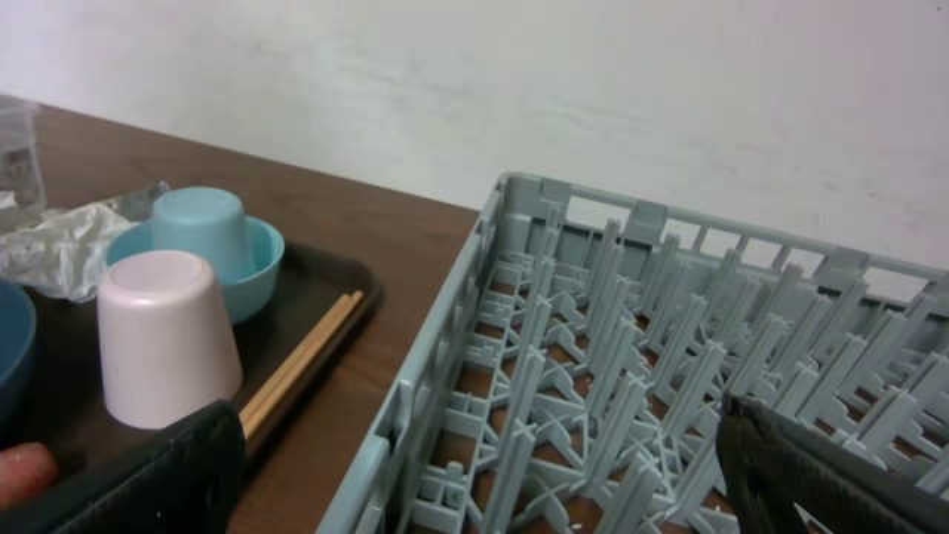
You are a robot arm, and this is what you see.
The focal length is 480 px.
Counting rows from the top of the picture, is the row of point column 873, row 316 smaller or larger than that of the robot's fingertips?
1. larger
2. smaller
2
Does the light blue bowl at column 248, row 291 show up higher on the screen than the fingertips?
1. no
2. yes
2
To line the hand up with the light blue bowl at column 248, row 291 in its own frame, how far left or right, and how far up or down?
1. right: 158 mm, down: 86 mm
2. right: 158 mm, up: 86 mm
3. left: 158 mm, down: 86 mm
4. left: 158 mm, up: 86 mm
3
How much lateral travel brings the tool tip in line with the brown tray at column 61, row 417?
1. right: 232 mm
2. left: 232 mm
2
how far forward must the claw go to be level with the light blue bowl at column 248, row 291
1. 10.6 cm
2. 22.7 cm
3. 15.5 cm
2
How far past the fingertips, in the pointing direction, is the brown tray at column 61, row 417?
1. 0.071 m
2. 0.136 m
2
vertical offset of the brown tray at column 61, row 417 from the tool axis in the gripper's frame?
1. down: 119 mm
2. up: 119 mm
1
